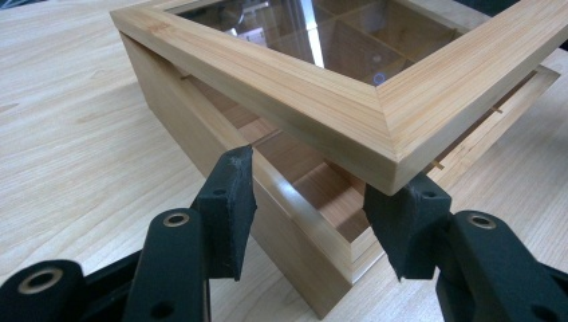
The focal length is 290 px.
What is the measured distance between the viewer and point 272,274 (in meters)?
0.18

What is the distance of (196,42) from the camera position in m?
0.14

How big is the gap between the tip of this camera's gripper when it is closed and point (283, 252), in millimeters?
63

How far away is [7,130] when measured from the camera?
0.24m

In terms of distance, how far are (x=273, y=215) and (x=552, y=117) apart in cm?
31.7

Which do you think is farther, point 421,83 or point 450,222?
point 421,83

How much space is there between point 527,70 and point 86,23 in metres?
0.43

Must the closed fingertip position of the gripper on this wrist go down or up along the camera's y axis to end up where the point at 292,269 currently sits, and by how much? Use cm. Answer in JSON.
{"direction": "down", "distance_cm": 5.2}

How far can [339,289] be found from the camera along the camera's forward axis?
0.12 m

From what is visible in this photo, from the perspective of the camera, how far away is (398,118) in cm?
7.9

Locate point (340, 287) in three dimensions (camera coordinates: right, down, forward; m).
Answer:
(0.024, 0.053, 0.121)

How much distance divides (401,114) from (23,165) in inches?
10.71

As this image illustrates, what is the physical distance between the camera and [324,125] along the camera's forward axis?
0.257ft

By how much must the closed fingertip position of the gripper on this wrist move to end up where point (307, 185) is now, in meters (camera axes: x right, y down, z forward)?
(0.008, 0.011, 0.105)

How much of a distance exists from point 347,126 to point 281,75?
0.110ft

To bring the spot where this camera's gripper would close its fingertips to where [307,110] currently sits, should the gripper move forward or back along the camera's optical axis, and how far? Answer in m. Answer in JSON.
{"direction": "back", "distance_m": 0.031}

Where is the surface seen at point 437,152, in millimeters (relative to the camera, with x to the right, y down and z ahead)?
(43, -3, 81)

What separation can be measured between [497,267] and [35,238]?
9.63 inches

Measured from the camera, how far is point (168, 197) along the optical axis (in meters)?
0.21

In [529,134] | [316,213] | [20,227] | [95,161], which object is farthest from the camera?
[529,134]

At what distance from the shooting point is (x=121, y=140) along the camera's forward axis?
0.793ft

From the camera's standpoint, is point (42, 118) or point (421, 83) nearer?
point (421, 83)

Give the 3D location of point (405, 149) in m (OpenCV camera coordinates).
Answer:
(0.029, -0.003, 0.070)

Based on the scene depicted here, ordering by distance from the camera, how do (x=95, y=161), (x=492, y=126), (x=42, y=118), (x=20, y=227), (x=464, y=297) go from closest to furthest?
(x=464, y=297) → (x=492, y=126) → (x=20, y=227) → (x=95, y=161) → (x=42, y=118)

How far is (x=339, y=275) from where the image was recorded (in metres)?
0.12

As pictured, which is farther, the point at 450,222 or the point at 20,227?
the point at 20,227

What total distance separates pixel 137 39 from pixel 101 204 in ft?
0.38
